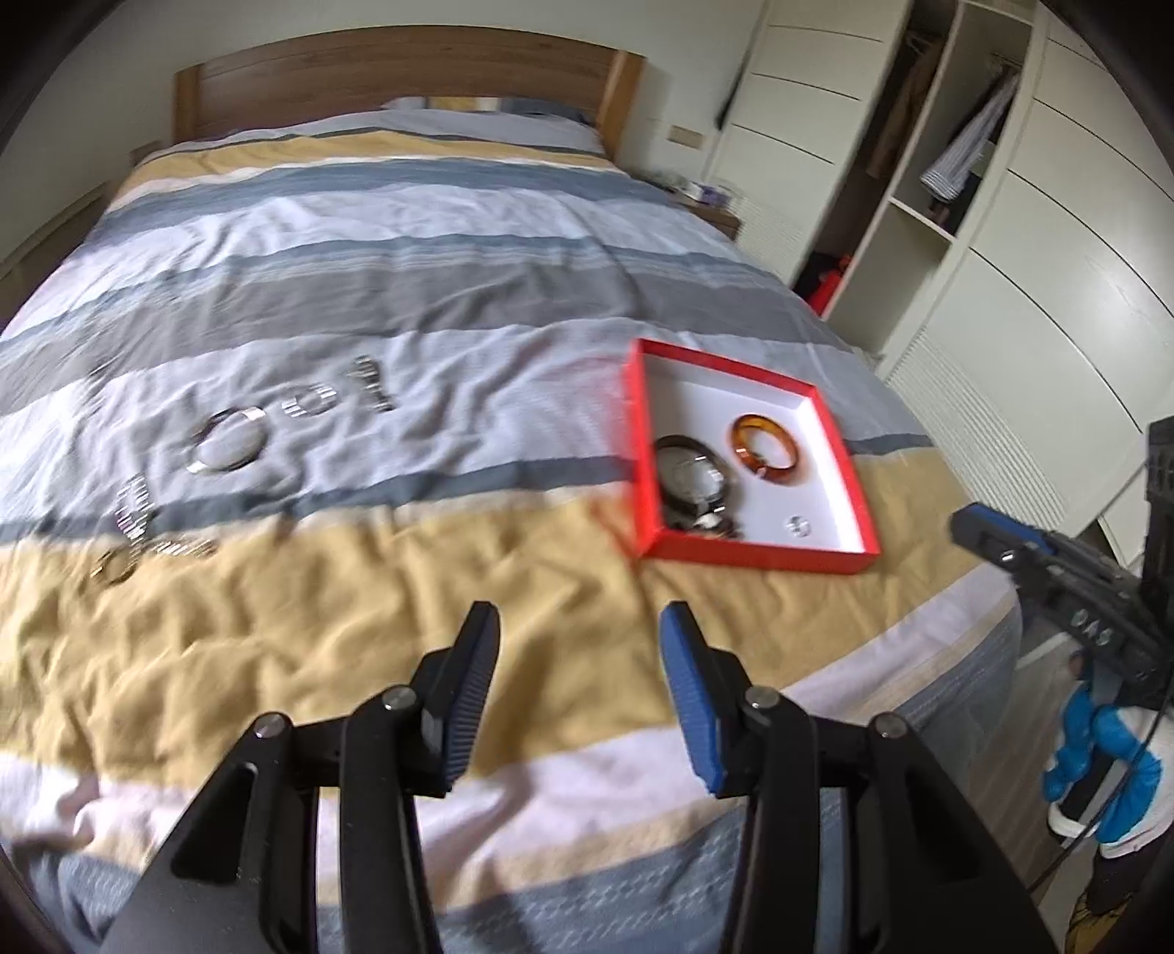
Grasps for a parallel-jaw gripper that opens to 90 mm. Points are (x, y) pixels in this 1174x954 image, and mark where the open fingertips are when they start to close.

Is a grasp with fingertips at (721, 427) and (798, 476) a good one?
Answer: Yes

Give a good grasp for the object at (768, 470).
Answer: [[724, 420], [799, 478]]

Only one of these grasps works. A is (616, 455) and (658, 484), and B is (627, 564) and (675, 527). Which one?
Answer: B

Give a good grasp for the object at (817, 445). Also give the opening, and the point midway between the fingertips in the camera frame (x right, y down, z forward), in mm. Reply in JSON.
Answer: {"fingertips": [[613, 470], [660, 470]], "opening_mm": 38, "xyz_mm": [42, -18, 331]}

